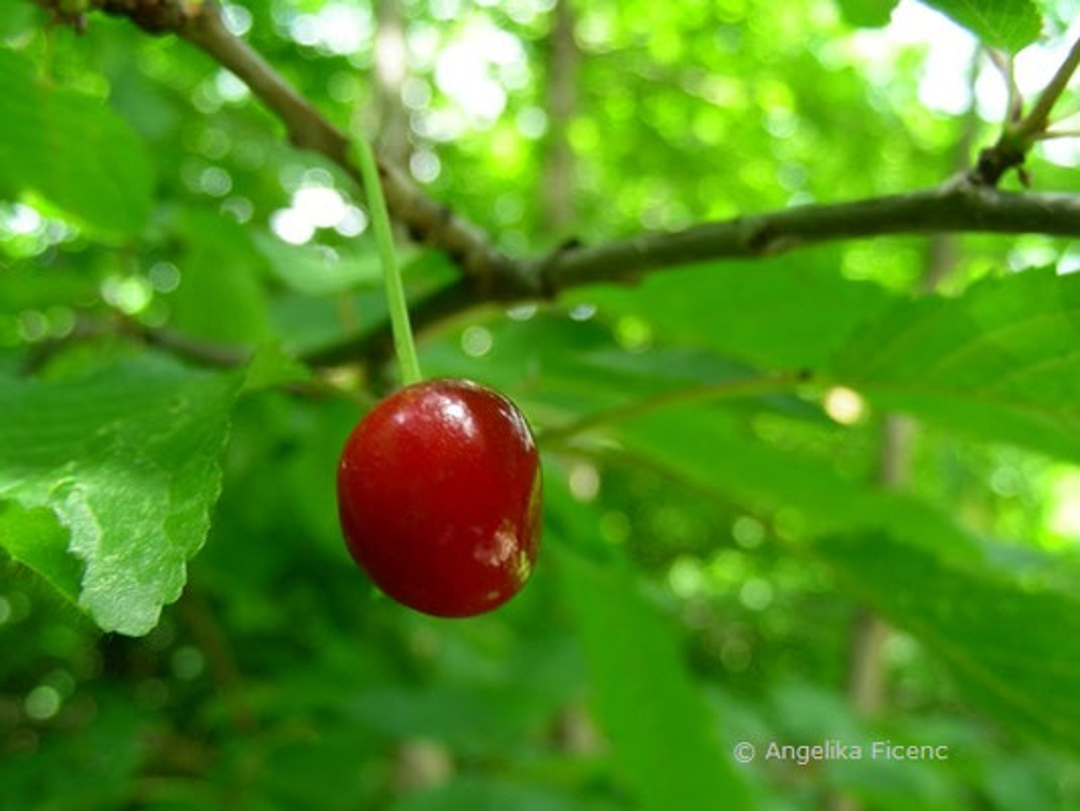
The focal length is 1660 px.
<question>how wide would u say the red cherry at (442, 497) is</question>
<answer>I'd estimate 1.9 cm.</answer>
